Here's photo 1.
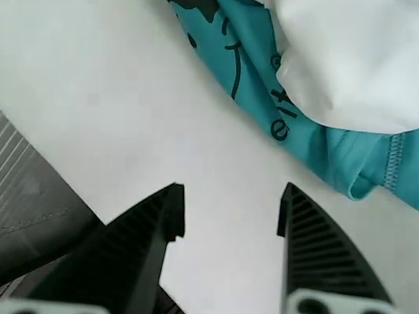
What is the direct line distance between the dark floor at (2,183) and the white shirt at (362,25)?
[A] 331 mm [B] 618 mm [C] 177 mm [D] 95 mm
[B] 618 mm
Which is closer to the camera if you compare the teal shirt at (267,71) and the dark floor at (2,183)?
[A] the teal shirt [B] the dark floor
[A] the teal shirt
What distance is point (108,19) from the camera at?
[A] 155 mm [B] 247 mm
[B] 247 mm
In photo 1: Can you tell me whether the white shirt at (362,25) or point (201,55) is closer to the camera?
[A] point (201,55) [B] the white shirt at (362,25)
[B] the white shirt at (362,25)
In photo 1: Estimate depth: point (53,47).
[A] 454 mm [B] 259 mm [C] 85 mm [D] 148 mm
[B] 259 mm
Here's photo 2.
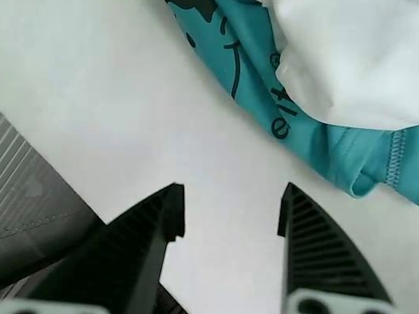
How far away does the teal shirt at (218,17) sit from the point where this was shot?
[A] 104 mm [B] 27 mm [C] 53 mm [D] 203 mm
[D] 203 mm
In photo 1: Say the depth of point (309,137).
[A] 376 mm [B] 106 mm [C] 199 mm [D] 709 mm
[C] 199 mm
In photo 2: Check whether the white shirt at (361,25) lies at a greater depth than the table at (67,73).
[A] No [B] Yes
[A] No
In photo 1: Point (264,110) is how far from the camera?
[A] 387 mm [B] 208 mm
[B] 208 mm
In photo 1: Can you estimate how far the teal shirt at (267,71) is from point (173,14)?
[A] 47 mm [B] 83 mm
[B] 83 mm
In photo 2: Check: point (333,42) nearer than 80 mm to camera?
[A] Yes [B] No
[B] No
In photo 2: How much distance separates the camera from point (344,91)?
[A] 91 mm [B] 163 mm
[B] 163 mm
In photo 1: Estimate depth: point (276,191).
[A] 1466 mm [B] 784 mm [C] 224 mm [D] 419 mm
[C] 224 mm
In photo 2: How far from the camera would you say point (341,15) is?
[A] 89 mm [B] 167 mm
[B] 167 mm
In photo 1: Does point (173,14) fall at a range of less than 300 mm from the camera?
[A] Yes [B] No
[A] Yes
